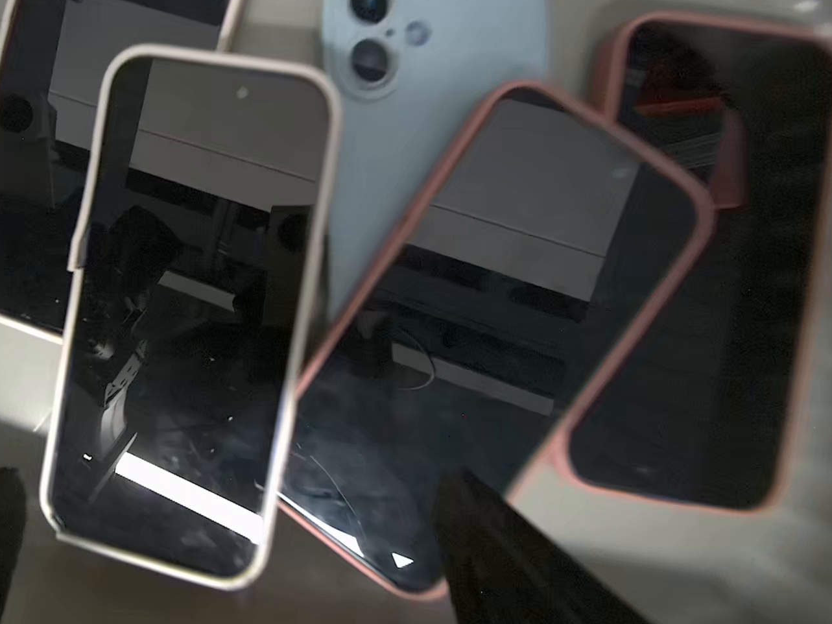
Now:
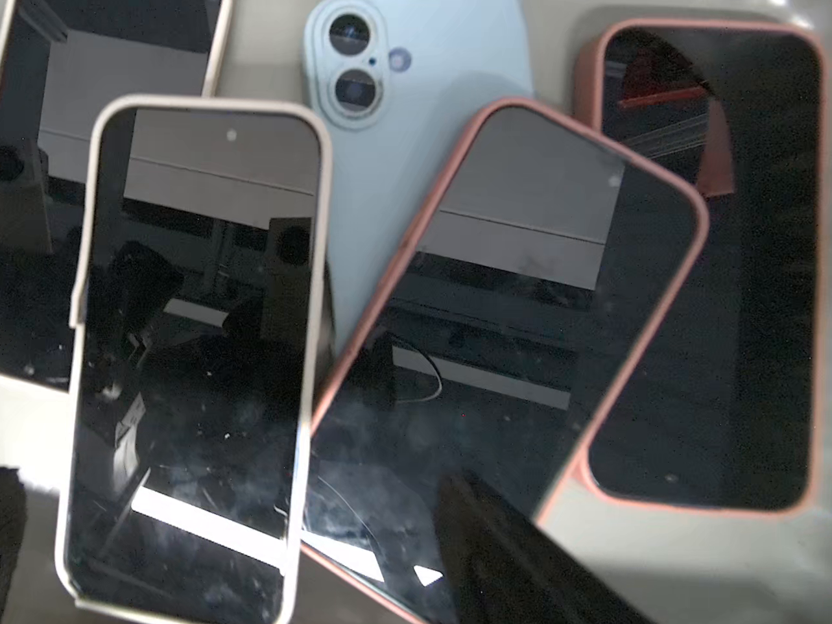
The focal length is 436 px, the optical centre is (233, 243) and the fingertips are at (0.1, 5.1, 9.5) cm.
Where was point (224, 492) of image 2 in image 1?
[207, 443]
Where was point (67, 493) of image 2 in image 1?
[55, 433]
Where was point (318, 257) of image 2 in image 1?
[319, 223]
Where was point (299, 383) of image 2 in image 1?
[288, 348]
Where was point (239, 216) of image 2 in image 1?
[243, 197]
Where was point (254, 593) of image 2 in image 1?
[229, 541]
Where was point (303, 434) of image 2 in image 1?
[288, 395]
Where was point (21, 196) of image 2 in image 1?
[28, 148]
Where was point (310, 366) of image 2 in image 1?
[301, 332]
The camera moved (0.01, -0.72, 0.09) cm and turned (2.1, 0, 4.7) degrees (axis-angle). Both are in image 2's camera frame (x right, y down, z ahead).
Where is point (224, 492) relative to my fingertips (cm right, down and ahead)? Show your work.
In image 1: (207, 443)
Lens distortion: small, but non-square pixels can throw off triangulation
Estimated depth ≈ 13.6 cm
Right of the camera ≈ -0.3 cm
Down from the camera ≈ 7.3 cm
Offset = (right, down, depth) - fingertips = (-0.3, 7.3, 13.6) - (0.1, 5.1, 9.5) = (-0.4, 2.2, 4.1) cm
Between the fingers? no
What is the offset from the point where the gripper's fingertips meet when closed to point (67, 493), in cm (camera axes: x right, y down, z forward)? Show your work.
In image 1: (55, 433)
Lens distortion: small, but non-square pixels can throw off triangulation
Estimated depth ≈ 14.0 cm
Right of the camera ≈ -5.3 cm
Down from the camera ≈ 7.5 cm
Offset = (right, down, depth) - fingertips = (-5.3, 7.5, 14.0) - (0.1, 5.1, 9.5) = (-5.4, 2.4, 4.5) cm
Between the fingers? no
